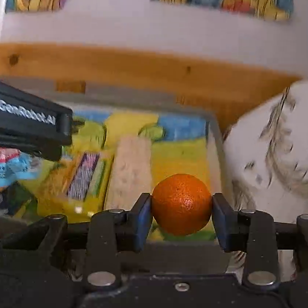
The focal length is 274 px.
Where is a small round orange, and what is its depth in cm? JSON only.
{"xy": [180, 203], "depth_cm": 12.7}
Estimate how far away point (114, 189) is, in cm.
20.7
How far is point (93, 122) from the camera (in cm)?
36.6
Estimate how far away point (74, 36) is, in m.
0.431
